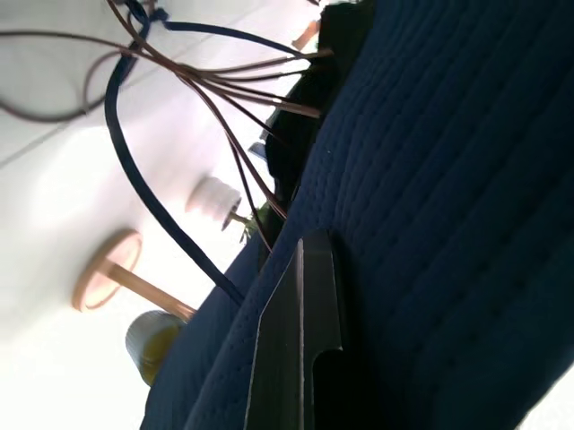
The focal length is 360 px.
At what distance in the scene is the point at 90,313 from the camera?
48.8 cm

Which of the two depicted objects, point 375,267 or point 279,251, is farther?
point 279,251

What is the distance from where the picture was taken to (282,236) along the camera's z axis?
4.87 inches

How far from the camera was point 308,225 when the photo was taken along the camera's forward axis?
111mm

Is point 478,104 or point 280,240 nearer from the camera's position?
point 478,104

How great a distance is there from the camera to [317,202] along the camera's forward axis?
0.112 meters

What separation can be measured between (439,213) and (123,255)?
495 millimetres

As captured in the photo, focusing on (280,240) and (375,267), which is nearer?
(375,267)

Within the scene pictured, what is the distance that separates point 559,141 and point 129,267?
53.9 centimetres

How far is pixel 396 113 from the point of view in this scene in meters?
0.090

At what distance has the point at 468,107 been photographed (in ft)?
0.243

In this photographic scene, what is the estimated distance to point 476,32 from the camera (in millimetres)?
80

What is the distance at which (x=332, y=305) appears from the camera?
0.219 ft

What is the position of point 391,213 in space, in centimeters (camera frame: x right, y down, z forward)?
(2.3, 0.0, 7.5)

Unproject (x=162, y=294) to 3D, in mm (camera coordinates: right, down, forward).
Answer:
(-165, 110, 488)

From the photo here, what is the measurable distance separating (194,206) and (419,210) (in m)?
0.632
